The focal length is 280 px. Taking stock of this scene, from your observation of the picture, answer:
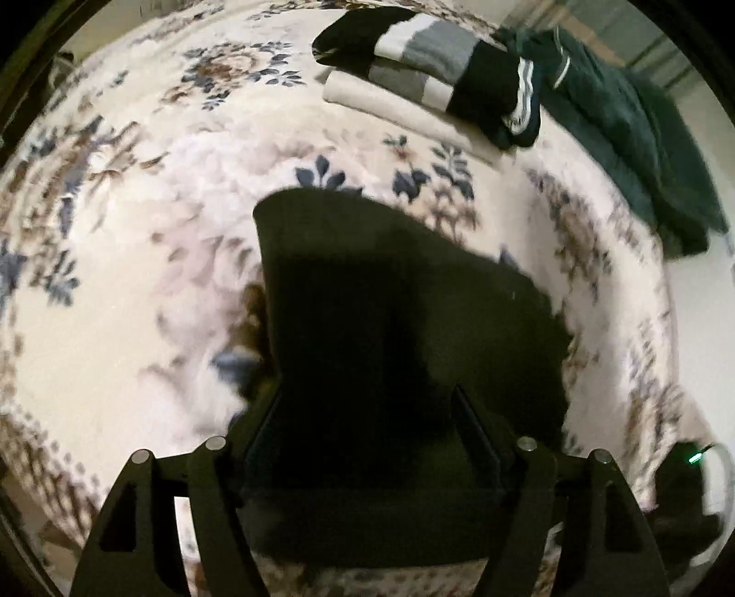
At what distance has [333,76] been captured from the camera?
238 millimetres

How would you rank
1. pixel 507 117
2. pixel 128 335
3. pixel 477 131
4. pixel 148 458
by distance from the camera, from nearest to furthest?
pixel 148 458
pixel 128 335
pixel 507 117
pixel 477 131

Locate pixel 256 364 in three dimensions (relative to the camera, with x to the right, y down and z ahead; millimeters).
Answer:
(-78, 37, 184)

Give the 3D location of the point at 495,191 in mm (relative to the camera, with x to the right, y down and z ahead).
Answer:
(153, -145, 293)

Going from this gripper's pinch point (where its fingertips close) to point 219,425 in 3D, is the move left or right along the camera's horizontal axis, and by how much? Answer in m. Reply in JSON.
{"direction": "left", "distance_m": 0.105}

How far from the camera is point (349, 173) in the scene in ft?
0.787

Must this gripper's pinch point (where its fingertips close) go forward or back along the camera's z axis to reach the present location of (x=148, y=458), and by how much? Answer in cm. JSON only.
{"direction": "back", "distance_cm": 7.0}

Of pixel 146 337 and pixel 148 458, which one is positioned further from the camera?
pixel 146 337

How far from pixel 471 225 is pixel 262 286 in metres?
0.208

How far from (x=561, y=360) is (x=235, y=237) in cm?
34.3

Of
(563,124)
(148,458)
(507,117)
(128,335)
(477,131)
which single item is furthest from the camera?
(563,124)

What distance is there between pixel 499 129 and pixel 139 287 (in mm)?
378

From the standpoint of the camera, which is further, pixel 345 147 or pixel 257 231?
pixel 345 147

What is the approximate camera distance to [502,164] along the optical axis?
308 mm

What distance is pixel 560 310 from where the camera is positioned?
27.8 centimetres

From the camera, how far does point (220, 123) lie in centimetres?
21.1

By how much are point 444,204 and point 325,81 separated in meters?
0.225

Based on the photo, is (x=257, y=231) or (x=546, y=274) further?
(x=546, y=274)

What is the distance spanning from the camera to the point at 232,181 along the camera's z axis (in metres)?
0.204

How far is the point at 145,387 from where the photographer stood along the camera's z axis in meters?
0.153

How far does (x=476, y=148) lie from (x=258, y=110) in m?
0.255

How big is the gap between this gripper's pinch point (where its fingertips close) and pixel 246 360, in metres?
0.100

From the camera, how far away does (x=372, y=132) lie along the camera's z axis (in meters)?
0.262

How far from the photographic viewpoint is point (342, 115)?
0.256 m

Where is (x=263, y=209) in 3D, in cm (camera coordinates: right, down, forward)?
(-7.9, -7.7, 19.1)

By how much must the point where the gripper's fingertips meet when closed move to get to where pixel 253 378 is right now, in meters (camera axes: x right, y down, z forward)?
(-0.080, 0.012, 0.051)

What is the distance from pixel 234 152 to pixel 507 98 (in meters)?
0.290
